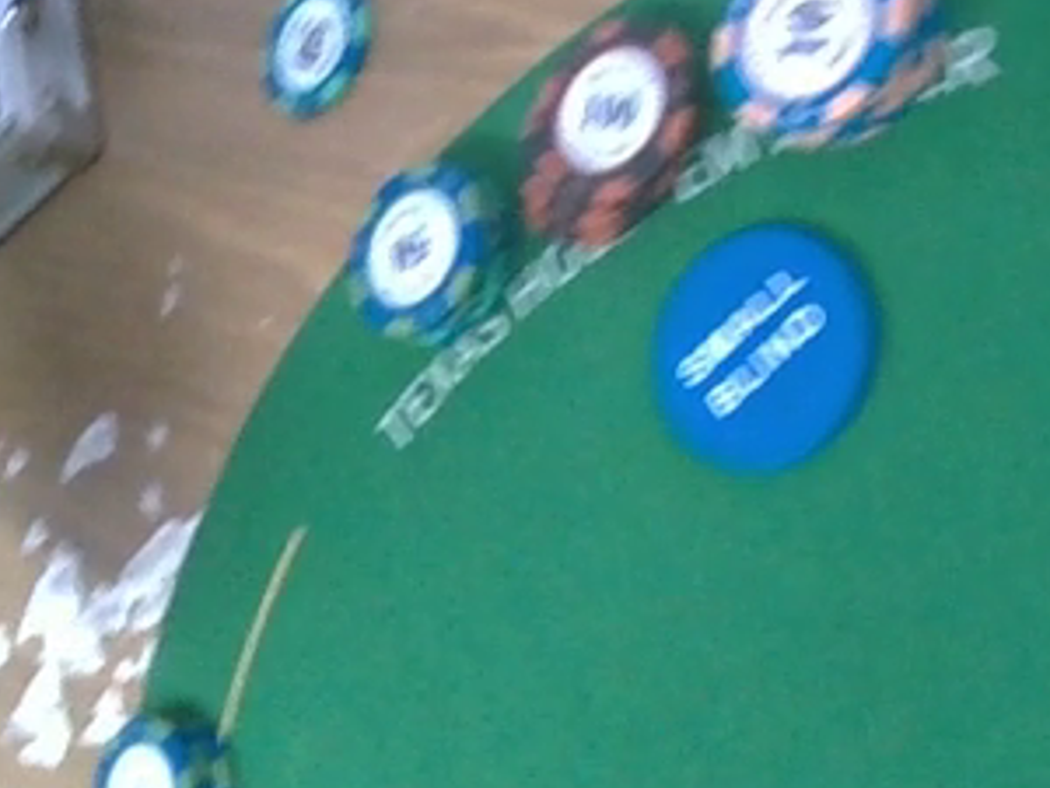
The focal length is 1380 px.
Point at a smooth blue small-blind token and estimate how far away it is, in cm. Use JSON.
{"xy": [761, 369], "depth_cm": 27.0}
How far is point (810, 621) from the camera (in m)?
0.259
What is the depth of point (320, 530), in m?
0.341
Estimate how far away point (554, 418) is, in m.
0.303
